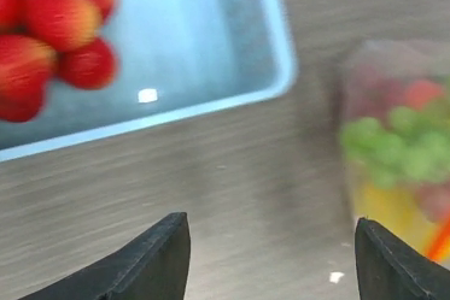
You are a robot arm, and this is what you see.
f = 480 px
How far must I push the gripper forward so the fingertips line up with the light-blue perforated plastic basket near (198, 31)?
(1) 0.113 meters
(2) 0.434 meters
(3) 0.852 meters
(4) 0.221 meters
(4) 0.221 meters
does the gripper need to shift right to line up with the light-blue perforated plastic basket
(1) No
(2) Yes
(1) No
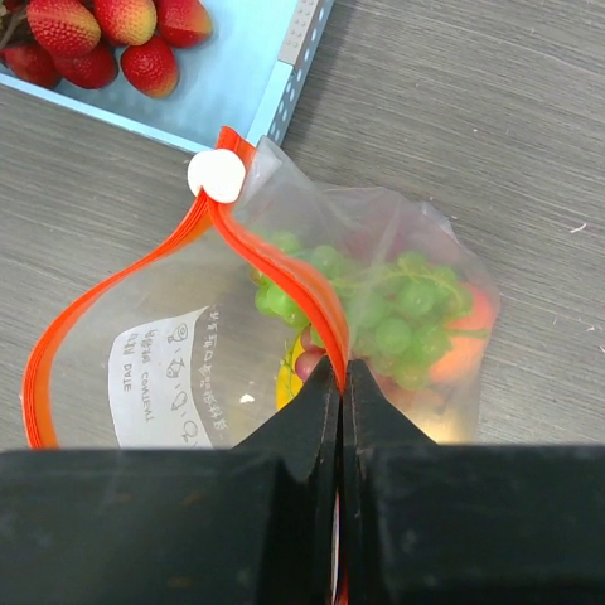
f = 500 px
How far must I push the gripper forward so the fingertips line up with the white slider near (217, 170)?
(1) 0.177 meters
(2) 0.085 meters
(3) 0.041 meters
(3) 0.041 meters
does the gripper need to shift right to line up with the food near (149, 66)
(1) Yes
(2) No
(2) No
